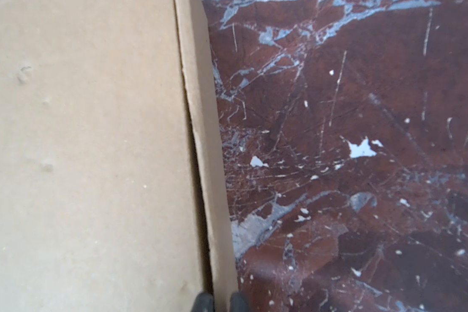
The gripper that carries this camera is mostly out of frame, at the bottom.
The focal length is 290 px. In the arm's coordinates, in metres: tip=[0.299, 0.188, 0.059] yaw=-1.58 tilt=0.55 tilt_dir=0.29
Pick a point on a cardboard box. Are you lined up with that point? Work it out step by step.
Cardboard box: pixel (40, 226)
Going straight down, the gripper lands at: (222, 299)
Error right in the image ≈ -0.069 m
Error up in the image ≈ 0.021 m
Image right, in the arm's axes = (cos(yaw), sin(yaw)) = (cos(-1.58), sin(-1.58)) = (-0.009, -1.000)
Image up, in the arm's axes = (-sin(yaw), cos(yaw)) = (1.000, -0.009)
Move = error right · image right + error up · image up = -0.069 · (-0.009, -1.000) + 0.021 · (1.000, -0.009) = (0.022, 0.069) m
New position = tip + move = (0.299, 0.188) + (0.022, 0.069) = (0.321, 0.257) m
Distance to move = √(0.022² + 0.069²) = 0.072 m
Lined up (within 0.02 m)? 0.072 ≥ 0.02, so no
